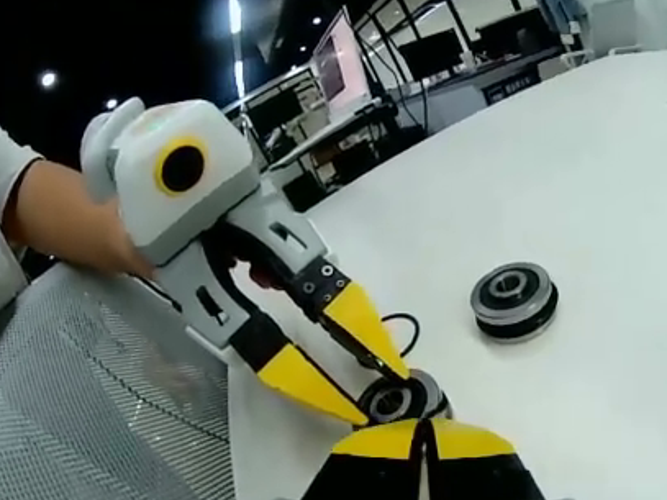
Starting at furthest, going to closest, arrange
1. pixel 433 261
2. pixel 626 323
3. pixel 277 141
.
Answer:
pixel 277 141 → pixel 433 261 → pixel 626 323

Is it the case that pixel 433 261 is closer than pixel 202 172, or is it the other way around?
pixel 202 172

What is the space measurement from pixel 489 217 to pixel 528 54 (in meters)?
2.261

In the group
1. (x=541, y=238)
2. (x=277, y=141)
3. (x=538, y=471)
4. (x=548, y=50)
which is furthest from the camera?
(x=277, y=141)

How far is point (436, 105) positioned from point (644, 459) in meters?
2.509

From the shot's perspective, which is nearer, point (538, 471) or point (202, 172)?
point (538, 471)

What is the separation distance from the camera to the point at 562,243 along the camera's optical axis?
0.178 metres

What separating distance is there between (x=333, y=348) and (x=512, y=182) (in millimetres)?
219

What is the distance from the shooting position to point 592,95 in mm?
404

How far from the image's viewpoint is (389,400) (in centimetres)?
13.4

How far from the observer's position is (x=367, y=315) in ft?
0.485

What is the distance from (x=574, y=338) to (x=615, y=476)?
0.069 m

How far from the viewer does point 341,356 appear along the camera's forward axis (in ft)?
0.697

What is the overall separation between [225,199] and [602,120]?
416 mm

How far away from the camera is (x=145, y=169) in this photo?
12.1 centimetres

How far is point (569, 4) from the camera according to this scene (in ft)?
4.685

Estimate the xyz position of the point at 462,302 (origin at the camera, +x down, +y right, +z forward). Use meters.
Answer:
(0.031, 0.075, 0.190)

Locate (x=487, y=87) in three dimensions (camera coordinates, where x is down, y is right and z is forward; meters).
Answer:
(-1.007, 0.887, 1.794)

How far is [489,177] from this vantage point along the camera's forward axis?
1.076 feet

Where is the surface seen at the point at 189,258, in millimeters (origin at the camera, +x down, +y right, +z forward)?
(4, -70, 157)

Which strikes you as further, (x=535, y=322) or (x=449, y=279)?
(x=449, y=279)

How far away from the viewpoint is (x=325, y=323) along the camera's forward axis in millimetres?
154

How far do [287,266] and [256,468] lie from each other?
0.117m
